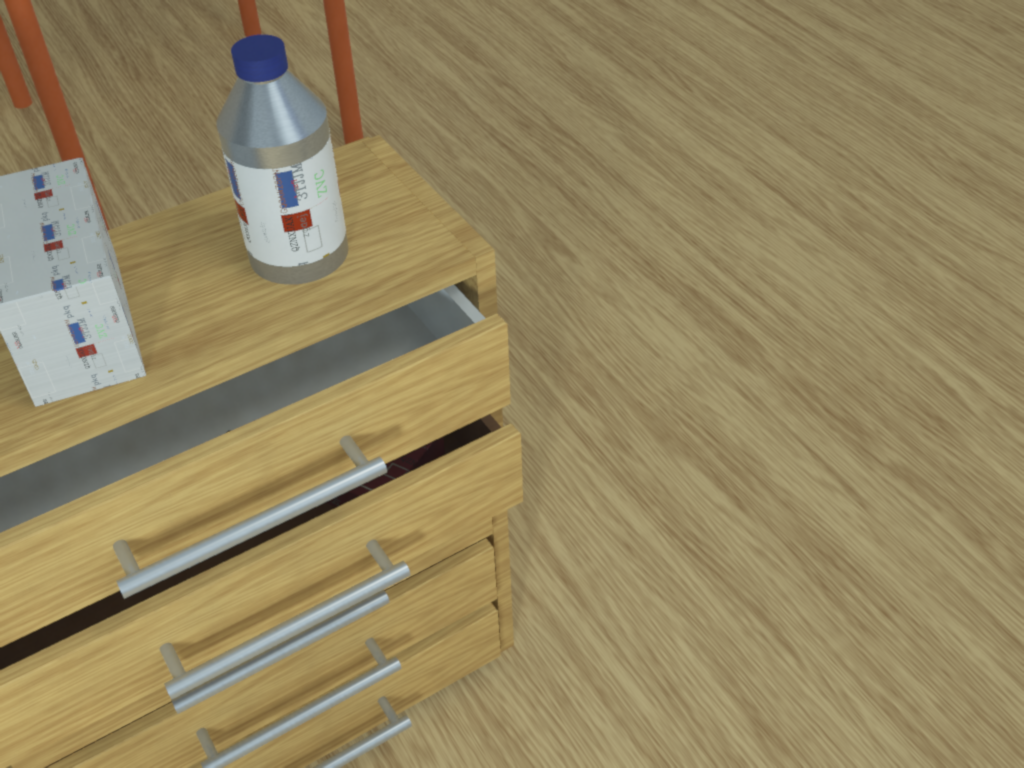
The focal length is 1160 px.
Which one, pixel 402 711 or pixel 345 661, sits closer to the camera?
pixel 345 661

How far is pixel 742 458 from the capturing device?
1246 millimetres

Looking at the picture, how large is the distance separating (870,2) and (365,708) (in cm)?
149.8

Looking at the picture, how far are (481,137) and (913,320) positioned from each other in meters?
0.67

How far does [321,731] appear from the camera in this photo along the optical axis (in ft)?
3.20

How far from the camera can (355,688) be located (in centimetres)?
89.8

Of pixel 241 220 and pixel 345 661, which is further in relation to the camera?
pixel 345 661

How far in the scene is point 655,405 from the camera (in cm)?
130.4

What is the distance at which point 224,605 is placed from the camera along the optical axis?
727 mm

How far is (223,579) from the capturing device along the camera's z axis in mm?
711

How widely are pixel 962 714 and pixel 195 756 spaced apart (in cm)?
65.7

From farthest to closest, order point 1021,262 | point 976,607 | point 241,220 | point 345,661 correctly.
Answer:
point 1021,262, point 976,607, point 345,661, point 241,220

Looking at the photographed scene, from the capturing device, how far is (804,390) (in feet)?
4.31

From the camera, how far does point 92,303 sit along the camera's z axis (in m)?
0.63

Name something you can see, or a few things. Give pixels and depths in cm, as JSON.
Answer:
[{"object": "bottle", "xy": [281, 167], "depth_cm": 67.5}]

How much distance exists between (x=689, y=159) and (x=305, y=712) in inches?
40.32

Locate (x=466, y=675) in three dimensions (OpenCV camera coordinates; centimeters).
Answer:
(-4.2, 26.8, 107.1)

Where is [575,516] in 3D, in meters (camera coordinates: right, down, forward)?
(0.065, 0.136, 1.197)
